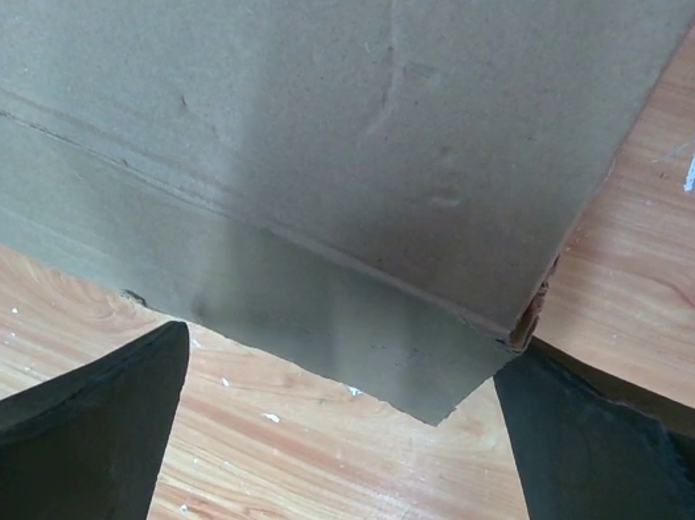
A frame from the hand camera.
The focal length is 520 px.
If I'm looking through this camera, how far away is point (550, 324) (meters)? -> approximately 0.182 meters
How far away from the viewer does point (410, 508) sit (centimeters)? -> approximately 22.8 centimeters
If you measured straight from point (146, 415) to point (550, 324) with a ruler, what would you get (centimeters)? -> approximately 13.5 centimeters
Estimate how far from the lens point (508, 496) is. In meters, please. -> approximately 0.213 meters
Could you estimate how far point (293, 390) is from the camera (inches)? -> approximately 8.6 inches
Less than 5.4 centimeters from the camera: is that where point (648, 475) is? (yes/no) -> no
